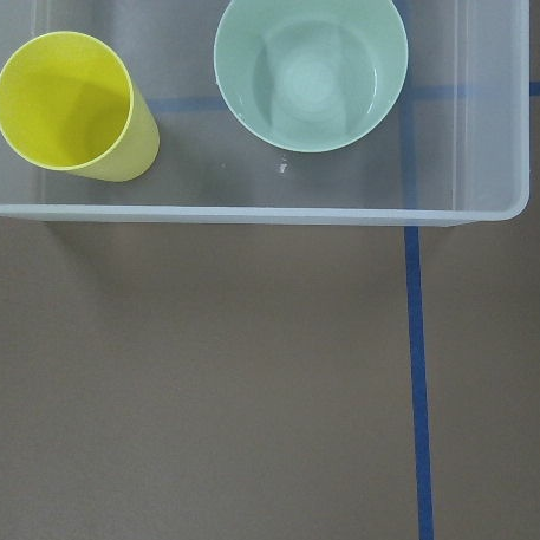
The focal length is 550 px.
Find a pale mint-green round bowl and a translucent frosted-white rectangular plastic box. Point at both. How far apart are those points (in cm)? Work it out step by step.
Pale mint-green round bowl: pixel (311, 71), depth ~ 38.3 cm
Translucent frosted-white rectangular plastic box: pixel (444, 162), depth ~ 38.4 cm
Offset in the image plane ~ 11.3 cm
Depth offset = 38.4 - 38.3 = 0.1 cm
Distance = sqrt(offset in the image plane**2 + depth offset**2) = sqrt(11.3**2 + 0.1**2) = 11.3 cm
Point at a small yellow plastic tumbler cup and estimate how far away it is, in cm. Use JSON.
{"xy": [72, 112], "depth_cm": 35.9}
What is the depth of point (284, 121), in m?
0.383
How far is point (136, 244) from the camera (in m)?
0.384
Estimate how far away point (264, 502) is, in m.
0.381
